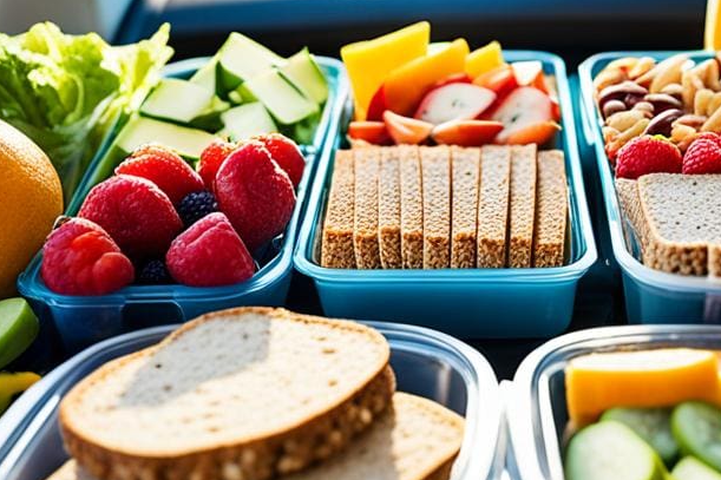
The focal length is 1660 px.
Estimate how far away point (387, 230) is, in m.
0.648
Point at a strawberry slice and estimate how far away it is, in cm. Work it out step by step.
Location: (454, 103)
Edge pixels: (415, 110), (496, 96)
Size in pixels = sqrt((496 - 415)**2 + (110 - 96)**2) = 82 px
True size ~ 3.8 cm
Depth = focal length * true size / size in pixels = 1660 * 3.8 / 82 = 76.9 cm
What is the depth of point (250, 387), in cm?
55.4
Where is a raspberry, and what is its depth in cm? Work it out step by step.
Location: (254, 194)
Edge pixels: (242, 146), (266, 242)
Size in pixels = sqrt((266 - 242)**2 + (242 - 146)**2) = 99 px
True size ~ 3.9 cm
Depth = focal length * true size / size in pixels = 1660 * 3.9 / 99 = 65.4 cm
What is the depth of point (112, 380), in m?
0.568
